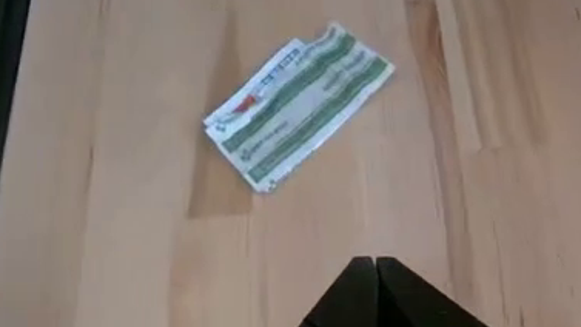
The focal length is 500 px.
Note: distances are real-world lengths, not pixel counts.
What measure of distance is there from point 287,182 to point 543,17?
0.146m

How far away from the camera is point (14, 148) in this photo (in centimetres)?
27.0

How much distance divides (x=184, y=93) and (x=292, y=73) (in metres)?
0.057

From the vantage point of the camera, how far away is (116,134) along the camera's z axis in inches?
10.21

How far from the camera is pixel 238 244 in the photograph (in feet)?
0.734

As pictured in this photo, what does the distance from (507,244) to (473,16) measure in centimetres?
11.4

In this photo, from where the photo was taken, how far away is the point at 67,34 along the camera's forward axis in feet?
0.955

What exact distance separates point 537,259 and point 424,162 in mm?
62

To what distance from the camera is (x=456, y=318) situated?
0.071 metres

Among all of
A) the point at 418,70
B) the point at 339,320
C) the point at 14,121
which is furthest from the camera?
the point at 14,121

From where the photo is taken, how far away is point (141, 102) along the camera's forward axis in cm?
26.3

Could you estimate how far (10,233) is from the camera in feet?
0.825

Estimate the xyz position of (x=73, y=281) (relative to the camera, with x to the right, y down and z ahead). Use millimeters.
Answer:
(-99, 54, 235)

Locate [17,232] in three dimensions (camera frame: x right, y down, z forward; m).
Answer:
(-0.132, 0.034, 0.251)

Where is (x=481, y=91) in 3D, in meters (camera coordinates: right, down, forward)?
(0.089, -0.033, 0.225)

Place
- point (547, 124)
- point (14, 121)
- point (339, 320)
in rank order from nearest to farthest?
point (339, 320)
point (547, 124)
point (14, 121)

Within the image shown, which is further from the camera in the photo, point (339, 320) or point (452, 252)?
point (452, 252)

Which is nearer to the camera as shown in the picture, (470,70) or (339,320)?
(339,320)

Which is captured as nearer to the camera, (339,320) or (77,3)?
(339,320)

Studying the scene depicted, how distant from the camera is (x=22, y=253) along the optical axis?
0.246 metres

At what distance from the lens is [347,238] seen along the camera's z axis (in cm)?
21.4

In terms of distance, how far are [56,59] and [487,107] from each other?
229 mm

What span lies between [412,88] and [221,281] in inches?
4.90
